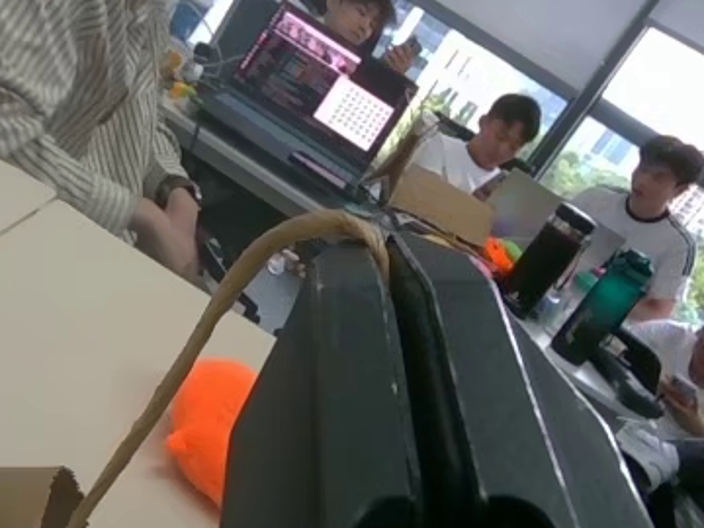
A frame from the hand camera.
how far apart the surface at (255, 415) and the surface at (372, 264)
approx 21 millimetres
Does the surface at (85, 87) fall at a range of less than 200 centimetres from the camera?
yes
